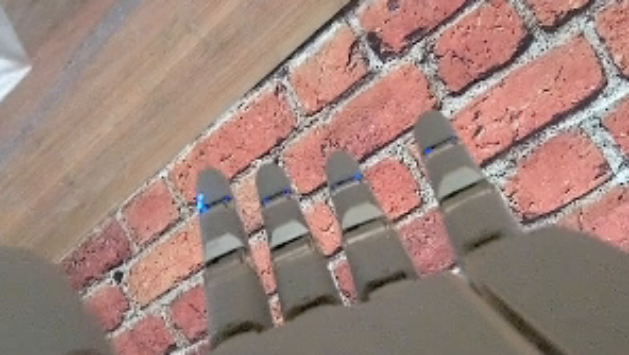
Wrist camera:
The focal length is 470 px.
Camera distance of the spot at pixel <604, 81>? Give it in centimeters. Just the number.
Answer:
46.5
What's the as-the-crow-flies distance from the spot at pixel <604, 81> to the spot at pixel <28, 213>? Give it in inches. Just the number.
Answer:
22.7
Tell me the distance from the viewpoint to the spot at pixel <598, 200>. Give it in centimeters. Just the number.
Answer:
47.5
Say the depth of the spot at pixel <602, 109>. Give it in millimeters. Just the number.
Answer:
468
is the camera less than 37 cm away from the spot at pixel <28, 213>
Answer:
no
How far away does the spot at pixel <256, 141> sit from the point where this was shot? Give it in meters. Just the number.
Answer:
0.565
